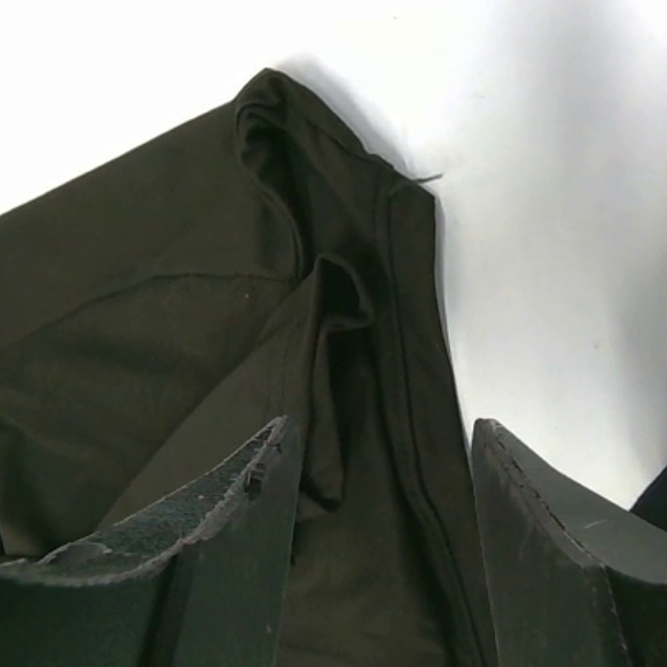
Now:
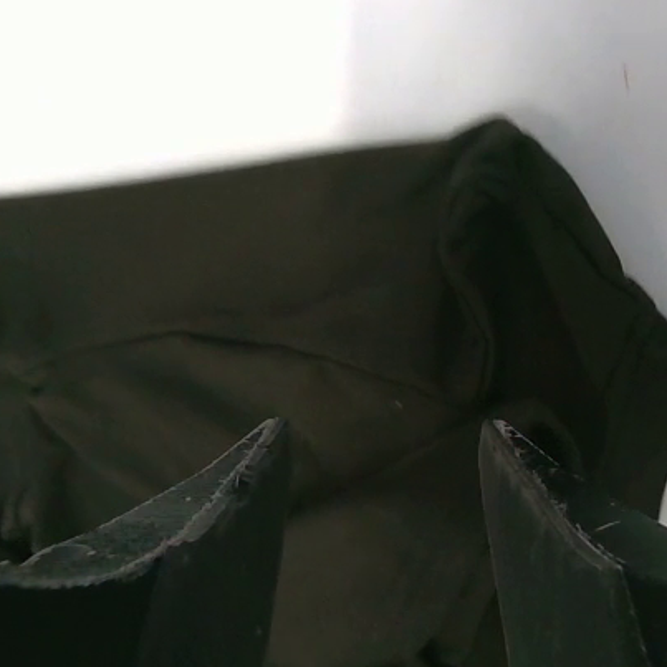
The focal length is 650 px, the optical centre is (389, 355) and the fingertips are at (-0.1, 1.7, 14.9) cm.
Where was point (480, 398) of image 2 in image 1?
[300, 268]
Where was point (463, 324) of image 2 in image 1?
[274, 218]
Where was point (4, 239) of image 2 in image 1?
out of view
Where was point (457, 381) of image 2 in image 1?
[281, 260]
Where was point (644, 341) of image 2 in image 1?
[391, 193]
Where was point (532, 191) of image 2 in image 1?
[291, 108]
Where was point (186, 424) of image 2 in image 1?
[104, 377]
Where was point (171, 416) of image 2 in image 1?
[92, 374]
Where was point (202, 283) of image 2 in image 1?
[97, 258]
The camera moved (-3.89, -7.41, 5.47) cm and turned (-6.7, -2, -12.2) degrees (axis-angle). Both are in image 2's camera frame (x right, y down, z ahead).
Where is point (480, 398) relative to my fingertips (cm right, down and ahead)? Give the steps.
Same point in image 1: (300, 268)
Lens distortion: small
Without the rotation = (300, 268) rotated by (6.7, 2, 12.2) degrees = (350, 175)
Disparity in y = 175 − 398 = -223 px
Pixels from centre = 175 − 355 = -180 px
Depth = (focal length × move down − pixels from centre × move ahead) / disparity = (650 × (-7.41) − (-180) × 5.47) / (-223) = (-4816.5 − (-984.6)) / (-223) = -3831.9 / (-223) = 17.2 cm
Right of the camera = (x − centre x) × depth / focal length = (480 − 389) × 17.2 / 650 = 2.4 cm
Down from the camera = (y − centre y) × depth / focal length = (398 − 355) × 17.2 / 650 = 1.1 cm
Offset = (right, down, depth) − fingertips = (2.4, 1.1, 17.2) − (-0.1, 1.7, 14.9) = (2.5, -0.6, 2.3) cm
Would the fingertips close on that exact spot? no
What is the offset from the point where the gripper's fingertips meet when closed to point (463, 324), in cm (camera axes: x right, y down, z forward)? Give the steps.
Same point in image 1: (274, 218)
Lens distortion: small
Without the rotation = (274, 218) rotated by (6.7, 2, 12.2) degrees = (334, 118)
Disparity in y = 118 − 324 = -206 px
Pixels from centre = 118 − 355 = -237 px
Depth = (focal length × move down − pixels from centre × move ahead) / disparity = (650 × (-7.41) − (-237) × 5.47) / (-206) = (-4816.5 − (-1296.39)) / (-206) = -3520.11 / (-206) = 17.1 cm
Right of the camera = (x − centre x) × depth / focal length = (463 − 389) × 17.1 / 650 = 1.9 cm
Down from the camera = (y − centre y) × depth / focal length = (324 − 355) × 17.1 / 650 = -0.8 cm
Offset = (right, down, depth) − fingertips = (1.9, -0.8, 17.1) − (-0.1, 1.7, 14.9) = (2.0, -2.5, 2.2) cm
Would the fingertips close on that exact spot? no
